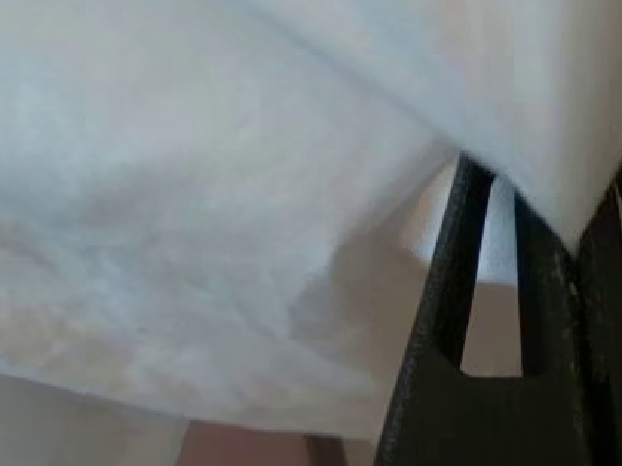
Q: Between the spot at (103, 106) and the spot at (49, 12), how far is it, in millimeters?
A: 18 mm
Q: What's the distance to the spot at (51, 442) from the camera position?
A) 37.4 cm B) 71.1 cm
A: A) 37.4 cm
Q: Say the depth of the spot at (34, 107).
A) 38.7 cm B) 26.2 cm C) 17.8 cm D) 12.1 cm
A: C) 17.8 cm
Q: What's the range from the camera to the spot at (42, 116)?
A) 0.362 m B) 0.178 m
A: B) 0.178 m
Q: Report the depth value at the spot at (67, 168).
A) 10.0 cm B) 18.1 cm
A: B) 18.1 cm
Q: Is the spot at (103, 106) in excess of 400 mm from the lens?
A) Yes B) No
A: B) No
